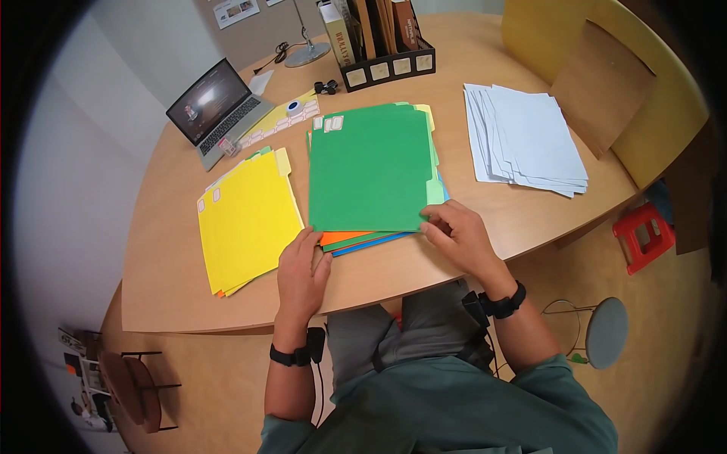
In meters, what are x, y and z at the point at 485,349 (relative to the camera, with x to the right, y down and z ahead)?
(0.265, 0.275, 0.434)

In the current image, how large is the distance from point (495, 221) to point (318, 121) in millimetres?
460

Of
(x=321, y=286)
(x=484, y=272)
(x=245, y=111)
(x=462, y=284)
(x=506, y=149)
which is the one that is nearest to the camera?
(x=484, y=272)

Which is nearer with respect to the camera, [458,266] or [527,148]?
[458,266]

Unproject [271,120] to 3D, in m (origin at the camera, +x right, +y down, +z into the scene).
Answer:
(-0.302, -0.334, 0.612)

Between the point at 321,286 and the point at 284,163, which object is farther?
the point at 284,163

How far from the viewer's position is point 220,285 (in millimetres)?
423

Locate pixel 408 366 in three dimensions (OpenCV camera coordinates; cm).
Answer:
(7.5, 26.6, 39.1)

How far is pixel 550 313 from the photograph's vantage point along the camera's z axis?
86.9 cm

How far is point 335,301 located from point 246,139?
1.825ft

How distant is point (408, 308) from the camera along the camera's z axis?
2.012ft

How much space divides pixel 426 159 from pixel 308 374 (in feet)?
1.535

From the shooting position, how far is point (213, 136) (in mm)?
661

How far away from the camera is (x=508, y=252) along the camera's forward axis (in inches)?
14.06

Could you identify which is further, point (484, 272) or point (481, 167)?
point (481, 167)

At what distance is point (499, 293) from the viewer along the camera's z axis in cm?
30.6

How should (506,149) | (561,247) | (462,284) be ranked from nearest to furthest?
(506,149) < (462,284) < (561,247)

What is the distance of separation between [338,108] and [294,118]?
135mm

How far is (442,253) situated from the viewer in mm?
341

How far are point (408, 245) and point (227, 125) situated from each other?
75.8 cm

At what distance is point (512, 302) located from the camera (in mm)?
299

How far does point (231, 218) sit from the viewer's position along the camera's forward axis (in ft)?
1.537

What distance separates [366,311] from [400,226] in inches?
14.12
